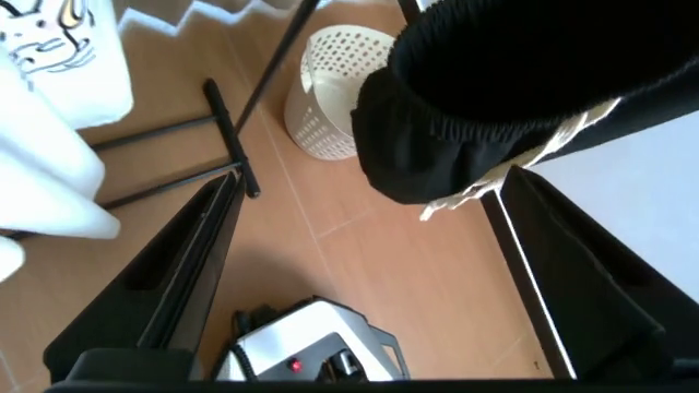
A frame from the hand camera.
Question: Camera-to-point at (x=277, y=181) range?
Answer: About 4.0 ft from the camera.

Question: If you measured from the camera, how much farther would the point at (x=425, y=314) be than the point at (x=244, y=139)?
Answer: Approximately 0.6 ft.

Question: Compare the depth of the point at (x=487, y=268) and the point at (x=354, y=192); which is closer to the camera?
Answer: The point at (x=354, y=192) is closest.

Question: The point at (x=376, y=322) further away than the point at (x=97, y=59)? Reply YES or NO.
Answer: YES.

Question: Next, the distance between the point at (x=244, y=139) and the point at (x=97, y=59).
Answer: Approximately 2.3 ft.

